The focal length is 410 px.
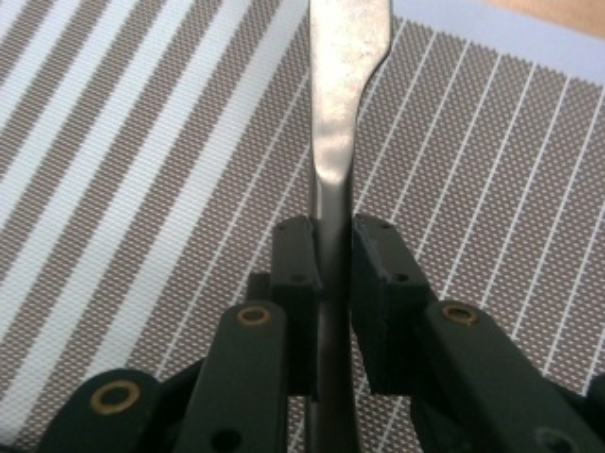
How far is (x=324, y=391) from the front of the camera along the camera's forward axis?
0.091 metres

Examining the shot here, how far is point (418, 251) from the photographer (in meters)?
0.141

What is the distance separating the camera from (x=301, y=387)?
74mm

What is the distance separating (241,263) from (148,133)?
6.2 cm

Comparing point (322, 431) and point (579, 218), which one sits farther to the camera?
point (579, 218)

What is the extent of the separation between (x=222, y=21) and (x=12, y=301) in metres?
0.133

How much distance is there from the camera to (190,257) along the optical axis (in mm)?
145

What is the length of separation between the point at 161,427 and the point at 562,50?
0.179 metres

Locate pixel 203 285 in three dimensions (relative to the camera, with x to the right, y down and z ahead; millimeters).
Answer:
(-35, 21, 143)

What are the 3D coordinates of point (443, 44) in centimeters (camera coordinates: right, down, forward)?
(5.4, -7.0, 15.7)

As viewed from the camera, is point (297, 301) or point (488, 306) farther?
point (488, 306)

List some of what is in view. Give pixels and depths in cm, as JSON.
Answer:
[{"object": "thin metal handle", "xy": [333, 142], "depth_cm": 9.3}, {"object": "metal utensil", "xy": [337, 114], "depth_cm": 9.3}]

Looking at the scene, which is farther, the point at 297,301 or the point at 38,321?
the point at 38,321

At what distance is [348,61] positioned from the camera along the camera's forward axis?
9.2 cm

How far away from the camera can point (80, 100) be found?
0.160 metres

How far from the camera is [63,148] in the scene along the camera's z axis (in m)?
0.156

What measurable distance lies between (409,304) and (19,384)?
0.461 ft

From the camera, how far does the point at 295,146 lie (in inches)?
5.96
